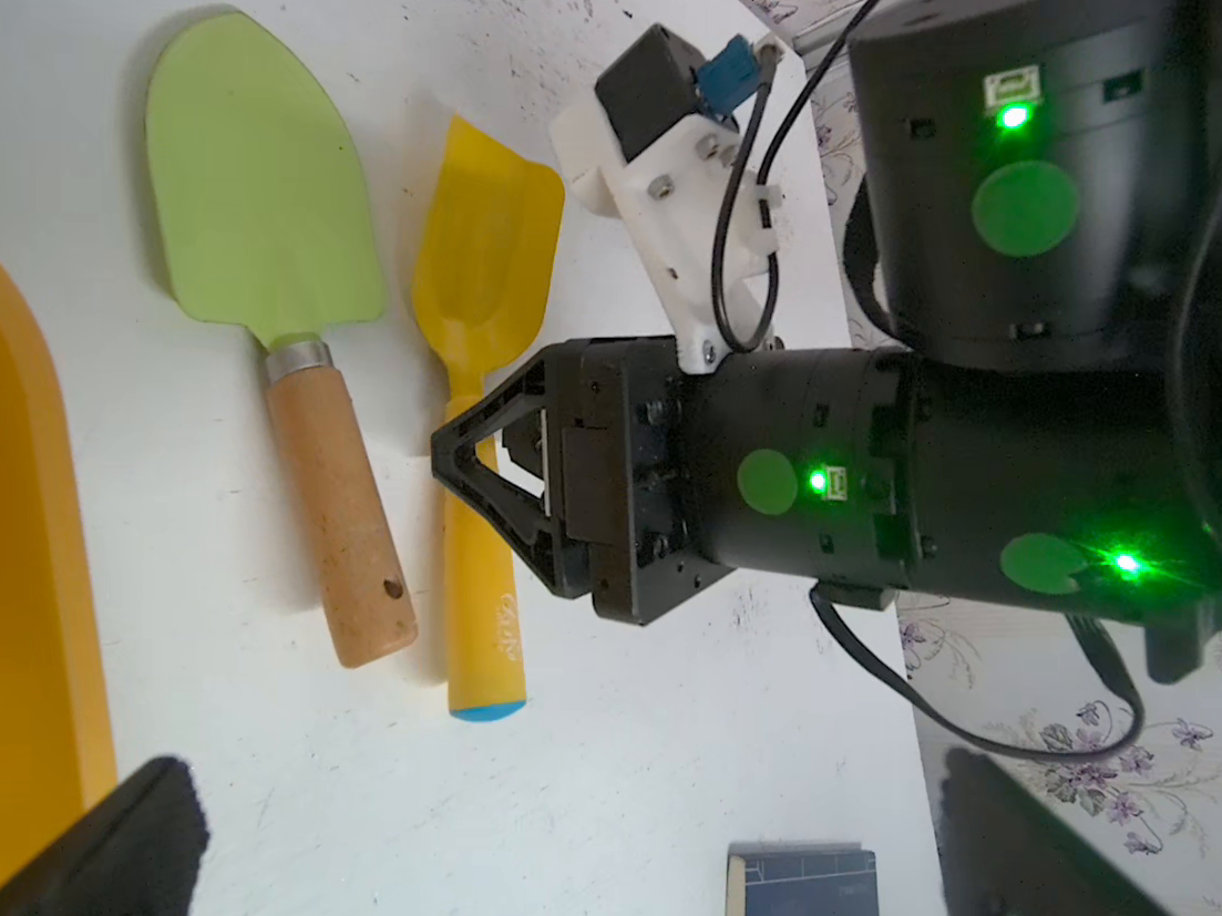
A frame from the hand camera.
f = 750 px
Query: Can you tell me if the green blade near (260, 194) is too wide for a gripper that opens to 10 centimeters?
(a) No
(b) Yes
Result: (a) No
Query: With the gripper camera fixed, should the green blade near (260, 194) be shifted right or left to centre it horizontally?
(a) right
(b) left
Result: (a) right
